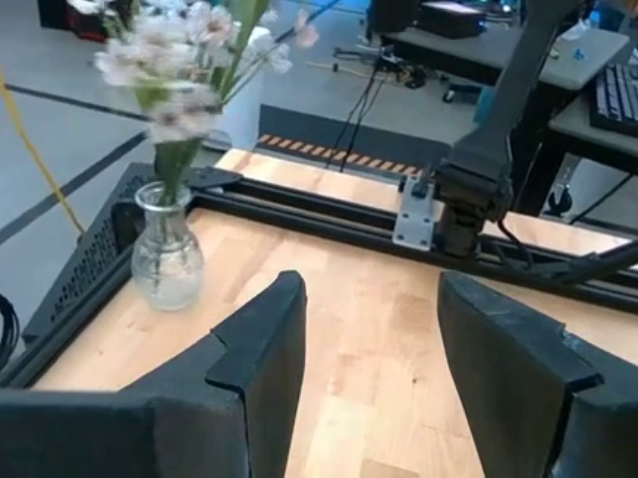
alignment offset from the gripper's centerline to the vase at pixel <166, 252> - left 17.0 cm, down 13.1 cm
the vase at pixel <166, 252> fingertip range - 38.7 cm
